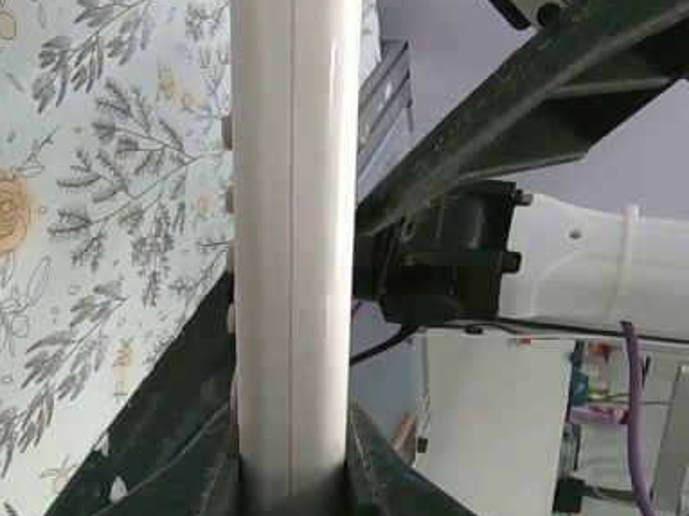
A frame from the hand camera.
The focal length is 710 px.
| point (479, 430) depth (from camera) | 2956 millimetres |
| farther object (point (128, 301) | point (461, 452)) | Point (461, 452) |
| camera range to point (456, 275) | 425 millimetres |
